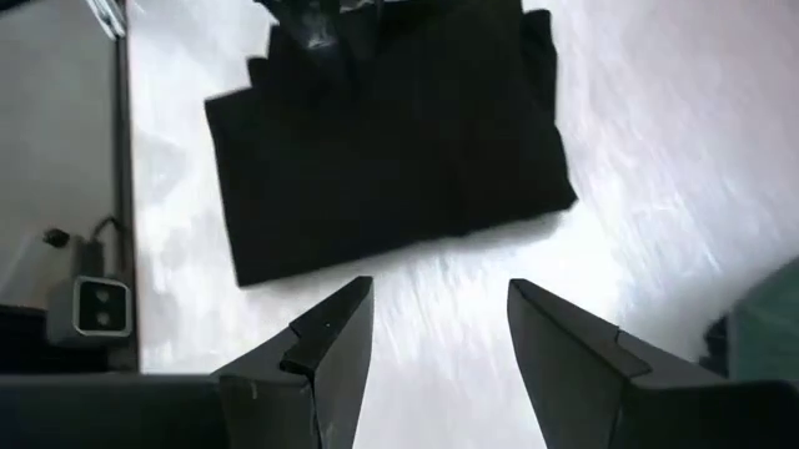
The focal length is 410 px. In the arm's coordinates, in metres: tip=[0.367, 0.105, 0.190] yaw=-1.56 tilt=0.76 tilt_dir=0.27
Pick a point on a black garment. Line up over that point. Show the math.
Black garment: pixel (387, 137)
Where the gripper would land: (482, 349)
Error right in the image ≈ -0.059 m
Error up in the image ≈ 0.155 m
Image right, in the arm's axes = (cos(yaw), sin(yaw)) = (cos(-1.56), sin(-1.56)) = (0.011, -1.000)
Image up, in the arm's axes = (-sin(yaw), cos(yaw)) = (1.000, 0.011)
Move = error right × image right + error up × image up = -0.059 × (0.011, -1.000) + 0.155 × (1.000, 0.011) = (0.154, 0.061) m
New position = tip + move = (0.367, 0.105) + (0.154, 0.061) = (0.521, 0.166) m
Length of the move = √(0.154² + 0.061²) = 0.166 m
Lined up before the move (within 0.02 m)? 0.166 ≥ 0.02, so no
